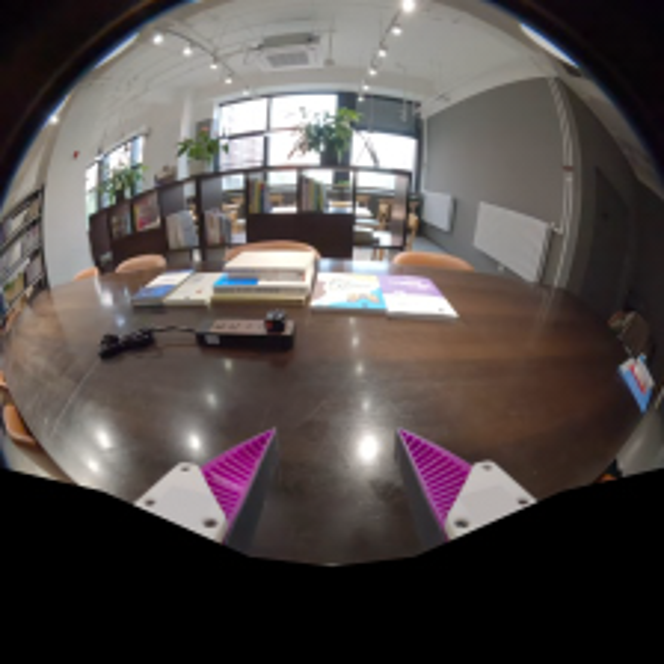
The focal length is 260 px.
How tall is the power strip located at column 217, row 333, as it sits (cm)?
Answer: 3.3 centimeters
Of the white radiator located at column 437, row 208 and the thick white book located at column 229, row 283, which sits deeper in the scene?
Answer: The white radiator
